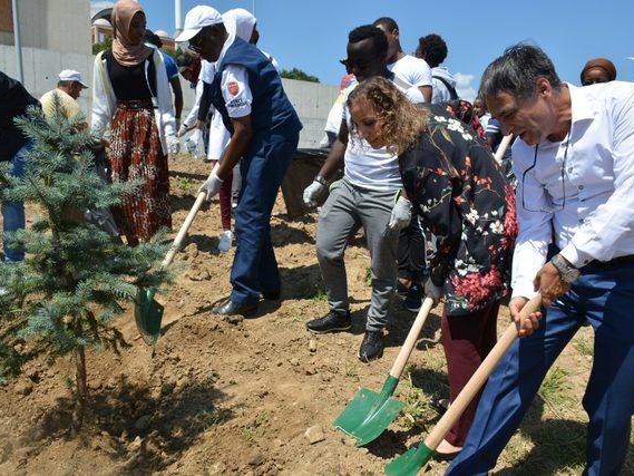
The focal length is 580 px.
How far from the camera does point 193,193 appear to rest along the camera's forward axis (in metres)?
6.91

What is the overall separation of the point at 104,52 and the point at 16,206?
4.30 feet

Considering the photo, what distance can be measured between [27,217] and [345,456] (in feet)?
15.4

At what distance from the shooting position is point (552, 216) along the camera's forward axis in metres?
2.06

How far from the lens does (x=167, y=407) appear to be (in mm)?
2997

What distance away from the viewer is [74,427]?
273 centimetres

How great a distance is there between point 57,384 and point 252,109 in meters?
1.95

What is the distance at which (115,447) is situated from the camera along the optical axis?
2707mm

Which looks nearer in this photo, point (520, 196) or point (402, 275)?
point (520, 196)

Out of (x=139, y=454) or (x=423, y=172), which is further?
(x=139, y=454)

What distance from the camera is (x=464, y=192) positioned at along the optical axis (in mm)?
2250

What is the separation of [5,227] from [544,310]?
11.5 feet

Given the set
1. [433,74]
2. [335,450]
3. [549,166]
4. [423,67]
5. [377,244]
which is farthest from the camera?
[433,74]

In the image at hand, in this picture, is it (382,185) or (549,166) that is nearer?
(549,166)

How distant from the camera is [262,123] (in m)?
3.66

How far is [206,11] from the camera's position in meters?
3.43

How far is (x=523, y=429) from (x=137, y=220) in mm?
3108

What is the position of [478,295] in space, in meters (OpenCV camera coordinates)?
(0.63, 0.23, 2.25)

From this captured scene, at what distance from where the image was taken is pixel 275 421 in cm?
278

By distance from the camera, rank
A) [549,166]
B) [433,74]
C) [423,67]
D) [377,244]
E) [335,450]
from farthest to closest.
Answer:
[433,74], [423,67], [377,244], [335,450], [549,166]

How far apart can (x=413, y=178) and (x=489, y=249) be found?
40 cm

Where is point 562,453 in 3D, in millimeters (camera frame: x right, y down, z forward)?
(1137, 998, 2663)

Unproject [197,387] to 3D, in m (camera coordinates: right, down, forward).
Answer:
(-0.63, 0.79, 3.09)
